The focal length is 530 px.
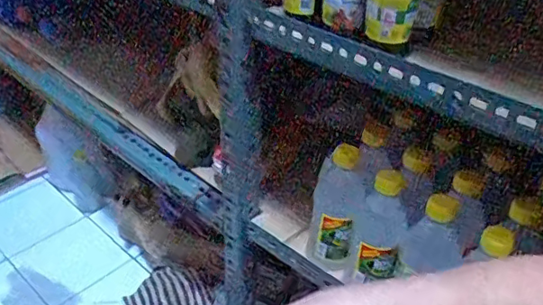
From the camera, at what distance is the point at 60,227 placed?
4.302ft

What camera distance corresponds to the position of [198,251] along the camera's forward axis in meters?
1.168

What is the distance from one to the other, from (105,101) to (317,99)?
57.3 centimetres

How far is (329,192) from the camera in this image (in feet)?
2.159

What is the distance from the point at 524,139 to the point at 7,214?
49.89 inches

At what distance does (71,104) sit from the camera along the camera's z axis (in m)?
1.067

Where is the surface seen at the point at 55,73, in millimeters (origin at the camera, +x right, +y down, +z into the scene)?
(-440, -160, 1085)

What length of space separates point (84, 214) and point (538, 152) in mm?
1142

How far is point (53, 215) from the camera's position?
1.338 m

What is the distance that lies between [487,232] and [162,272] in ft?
2.613

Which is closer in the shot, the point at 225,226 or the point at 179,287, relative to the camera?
the point at 225,226

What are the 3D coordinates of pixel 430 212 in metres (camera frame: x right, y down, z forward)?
(0.172, 0.065, 0.573)

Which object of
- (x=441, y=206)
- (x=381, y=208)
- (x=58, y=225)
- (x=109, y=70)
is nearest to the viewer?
(x=441, y=206)

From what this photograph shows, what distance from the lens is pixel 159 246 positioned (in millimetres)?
1189

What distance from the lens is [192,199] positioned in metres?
0.853

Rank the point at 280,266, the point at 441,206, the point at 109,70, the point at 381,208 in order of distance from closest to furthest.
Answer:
1. the point at 441,206
2. the point at 381,208
3. the point at 280,266
4. the point at 109,70

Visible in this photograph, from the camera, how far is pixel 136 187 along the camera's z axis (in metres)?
1.190

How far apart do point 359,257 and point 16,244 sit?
95.0cm

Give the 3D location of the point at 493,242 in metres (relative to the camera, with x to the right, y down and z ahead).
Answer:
(0.220, 0.089, 0.525)

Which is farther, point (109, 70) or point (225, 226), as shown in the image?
point (109, 70)

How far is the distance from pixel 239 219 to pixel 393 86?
38.3 cm

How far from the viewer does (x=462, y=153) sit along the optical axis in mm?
492
